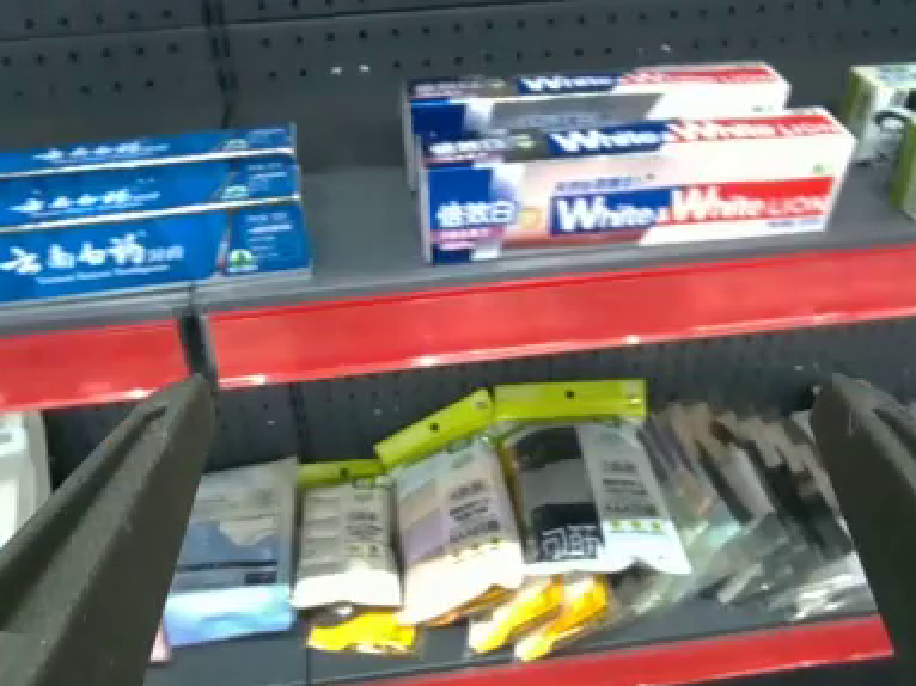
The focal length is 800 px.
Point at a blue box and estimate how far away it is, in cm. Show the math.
Pixel: (63, 235)
Endpoints: (113, 170), (125, 291)
Size in the image = sqrt((125 - 113)^2 + (291 - 170)^2) = 122 px
True size: about 6.5 cm
Depth = focal length * true size / size in the image = 800 * 6.5 / 122 = 42.6 cm
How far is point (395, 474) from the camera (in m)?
0.809
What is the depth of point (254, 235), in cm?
40.8
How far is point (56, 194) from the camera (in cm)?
40.8
